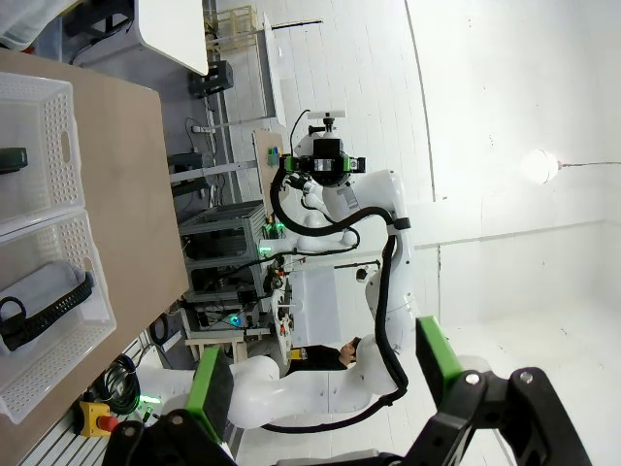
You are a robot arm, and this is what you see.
Input: Checking: how far is point 514,256 from point 41,219?
a) 8.24 metres
b) 2.26 metres
c) 1.19 metres
d) 4.32 metres
Output: d
Input: Does point 378,186 appear closer to the camera than point 602,134 in this picture?
a) No
b) Yes
Output: b
Input: Checking: how far is point 41,219 from my camera right now?
a) 0.66 metres
b) 0.39 metres
Output: b
Input: Can you tell how far point 514,256 is from the camera?
a) 8.08 metres
b) 3.70 metres
Output: b
Input: Kindly provide the distance between point 511,31 and point 605,144.
a) 3.61 metres
b) 1.80 metres
Output: b
Input: Point 364,142 — depth?
a) 3.69 metres
b) 0.92 metres
c) 1.84 metres
d) 7.39 metres
Output: a
Input: Could you tell me how far apart point 364,142 and point 378,186 really are?
a) 14.13 metres
b) 3.09 metres
c) 6.61 metres
d) 1.44 metres
Output: b
Input: depth of point 605,144
a) 5.79 metres
b) 10.67 metres
c) 1.70 metres
d) 3.14 metres
Output: d
